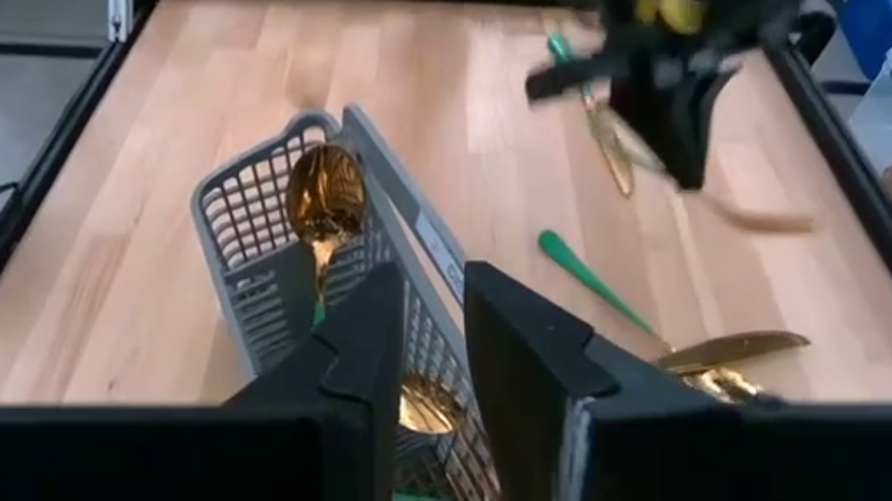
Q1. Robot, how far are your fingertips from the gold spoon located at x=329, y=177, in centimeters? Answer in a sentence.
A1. The fingertips are 17.5 cm from the gold spoon located at x=329, y=177.

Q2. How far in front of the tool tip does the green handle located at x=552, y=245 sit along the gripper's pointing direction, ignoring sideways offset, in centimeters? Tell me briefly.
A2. Roughly 32.7 cm.

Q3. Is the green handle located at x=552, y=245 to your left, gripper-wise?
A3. no

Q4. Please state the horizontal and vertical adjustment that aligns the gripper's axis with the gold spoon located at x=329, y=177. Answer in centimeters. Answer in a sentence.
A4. Move the gripper 3.5 cm to the left and 3.2 cm down.

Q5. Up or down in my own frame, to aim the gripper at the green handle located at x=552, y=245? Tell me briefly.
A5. It's down.

